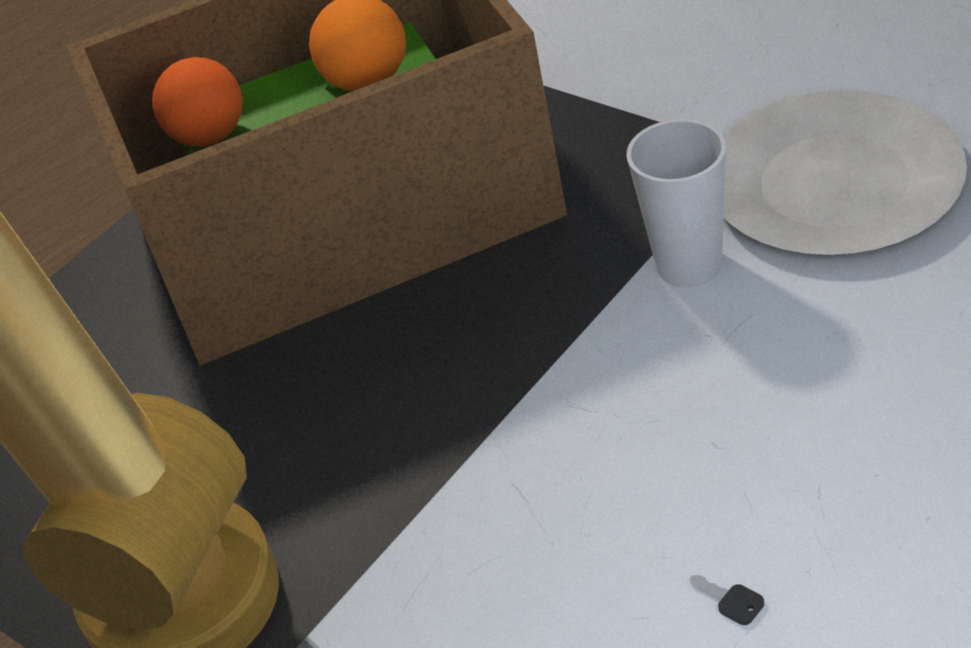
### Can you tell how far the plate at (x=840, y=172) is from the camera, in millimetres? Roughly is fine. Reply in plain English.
Roughly 1223 mm from the viewpoint.

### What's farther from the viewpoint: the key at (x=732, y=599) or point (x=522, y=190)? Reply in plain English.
Farther: point (x=522, y=190)

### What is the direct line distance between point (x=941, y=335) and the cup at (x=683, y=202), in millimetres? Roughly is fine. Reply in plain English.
About 194 mm.

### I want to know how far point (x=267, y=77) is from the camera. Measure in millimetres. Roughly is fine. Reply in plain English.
Approximately 1269 mm.

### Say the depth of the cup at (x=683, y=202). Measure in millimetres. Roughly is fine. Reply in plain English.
Looks like 1104 mm.

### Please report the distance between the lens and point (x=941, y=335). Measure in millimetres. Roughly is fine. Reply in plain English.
It's roughly 1096 mm from the lens.

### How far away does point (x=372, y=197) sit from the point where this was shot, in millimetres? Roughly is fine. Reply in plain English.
1166 mm.

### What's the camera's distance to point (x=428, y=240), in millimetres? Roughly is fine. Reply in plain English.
Depth: 1211 mm.

